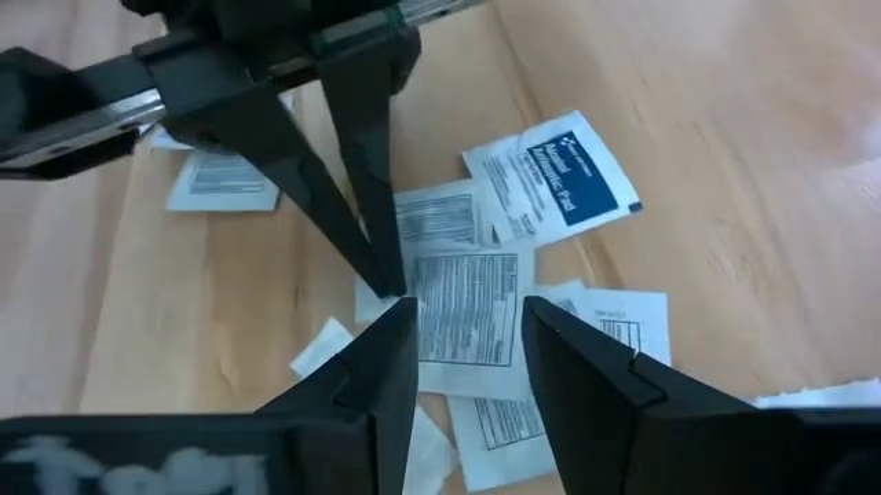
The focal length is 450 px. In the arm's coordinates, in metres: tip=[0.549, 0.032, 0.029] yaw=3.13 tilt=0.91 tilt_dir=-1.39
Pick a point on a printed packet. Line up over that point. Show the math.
Printed packet: pixel (461, 310)
Where the gripper would land: (498, 359)
Gap right in the image ≈ -0.010 m
Gap up in the image ≈ 0.017 m
Image right, in the arm's axes = (cos(yaw), sin(yaw)) = (cos(3.13), sin(3.13)) = (-1.000, 0.012)
Image up, in the arm's axes = (-sin(yaw), cos(yaw)) = (-0.012, -1.000)
Move = gap right × image right + gap up × image up = -0.010 × (-1.000, 0.012) + 0.017 × (-0.012, -1.000) = (0.010, -0.017) m
Target = tip + move = (0.549, 0.032) + (0.010, -0.017) = (0.559, 0.015) m
Length of the move = √(0.010² + (-0.017)²) = 0.01972 m
Lined up to begin with (within 0.02 m)? 0.01972 < 0.02, so yes
